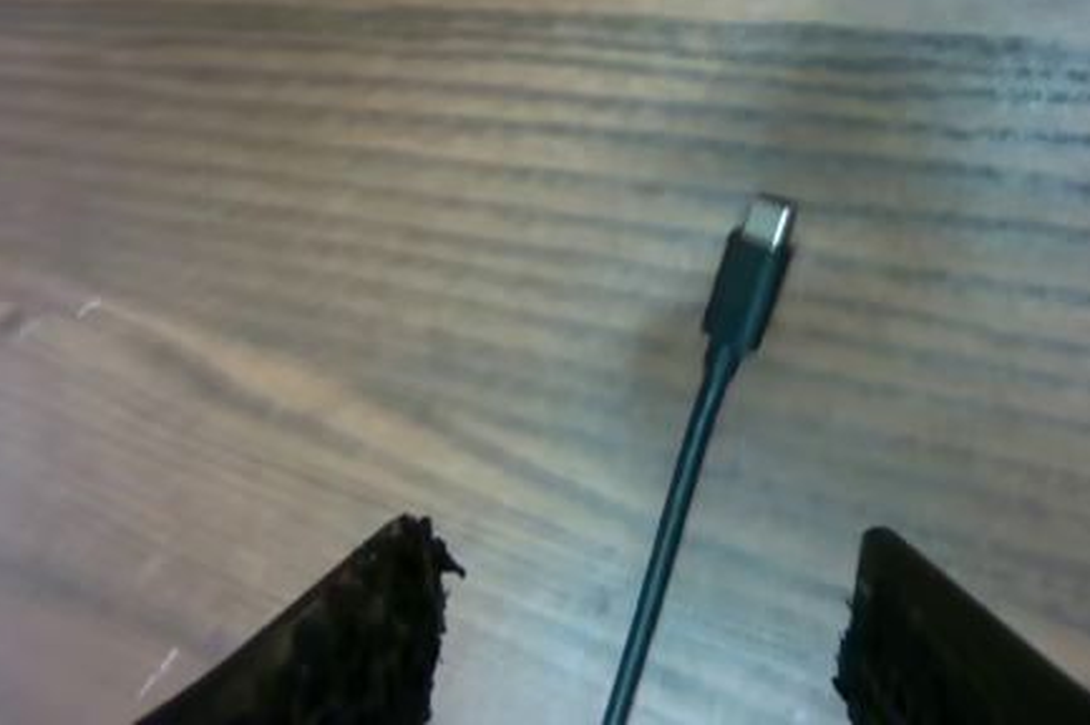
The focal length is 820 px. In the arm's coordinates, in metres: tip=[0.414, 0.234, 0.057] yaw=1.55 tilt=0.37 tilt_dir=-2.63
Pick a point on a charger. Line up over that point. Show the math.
Charger: pixel (716, 363)
Where the gripper would land: (723, 413)
Gap right in the picture ≈ -0.002 m
Gap up in the picture ≈ 0.010 m
Picture right, in the arm's axes = (cos(yaw), sin(yaw)) = (cos(1.55), sin(1.55)) = (0.021, 1.000)
Picture up, in the arm's axes = (-sin(yaw), cos(yaw)) = (-1.000, 0.021)
Move = gap right × picture right + gap up × picture up = -0.002 × (0.021, 1.000) + 0.010 × (-1.000, 0.021) = (-0.010, -0.002) m
Target = tip + move = (0.414, 0.234) + (-0.010, -0.002) = (0.404, 0.232) m
Length of the move = √((-0.010)² + (-0.002)²) = 0.010 m
Already lined up (within 0.02 m)? 0.010 < 0.02, so yes
